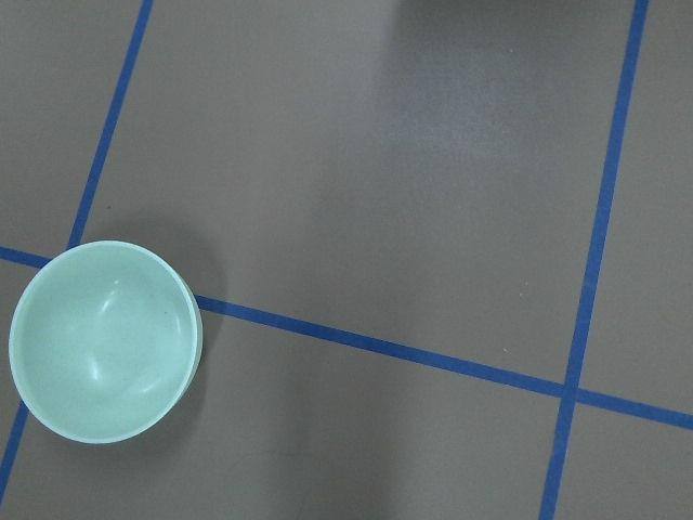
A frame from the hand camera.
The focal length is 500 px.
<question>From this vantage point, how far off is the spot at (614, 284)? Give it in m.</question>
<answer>roughly 0.366 m</answer>
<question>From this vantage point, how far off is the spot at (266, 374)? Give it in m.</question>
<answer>roughly 0.381 m</answer>
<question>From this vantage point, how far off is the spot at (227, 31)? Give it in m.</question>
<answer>roughly 0.417 m</answer>
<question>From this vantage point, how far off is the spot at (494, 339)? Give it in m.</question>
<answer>roughly 0.369 m</answer>
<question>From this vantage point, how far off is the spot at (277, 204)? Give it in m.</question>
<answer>roughly 0.396 m</answer>
